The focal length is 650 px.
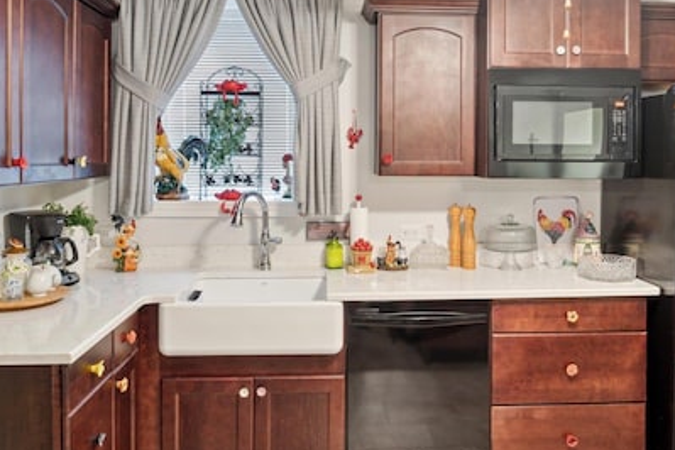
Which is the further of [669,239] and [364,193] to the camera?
[364,193]

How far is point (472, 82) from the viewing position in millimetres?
2975

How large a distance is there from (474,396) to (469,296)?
16.5 inches

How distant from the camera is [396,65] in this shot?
2.96 meters

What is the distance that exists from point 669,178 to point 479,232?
3.19 feet

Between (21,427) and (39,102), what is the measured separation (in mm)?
1129

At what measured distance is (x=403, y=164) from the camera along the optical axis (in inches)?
118

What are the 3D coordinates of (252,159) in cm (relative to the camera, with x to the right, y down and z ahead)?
(-43, -34, 336)

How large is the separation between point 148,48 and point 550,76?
1.89 metres

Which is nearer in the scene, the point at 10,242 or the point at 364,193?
the point at 10,242

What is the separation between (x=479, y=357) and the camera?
2.74 m

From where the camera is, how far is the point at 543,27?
2.81 m

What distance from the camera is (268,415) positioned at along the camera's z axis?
2722 millimetres

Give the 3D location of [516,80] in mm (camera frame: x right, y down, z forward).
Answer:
(800, -645, 2833)

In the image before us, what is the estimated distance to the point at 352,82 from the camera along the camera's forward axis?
3.27 meters

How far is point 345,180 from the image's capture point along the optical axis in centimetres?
331

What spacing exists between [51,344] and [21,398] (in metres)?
0.16

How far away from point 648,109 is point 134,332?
93.7 inches

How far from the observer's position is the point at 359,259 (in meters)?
3.14

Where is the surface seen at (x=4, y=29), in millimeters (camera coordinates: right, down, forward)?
(-1085, -639, 2128)
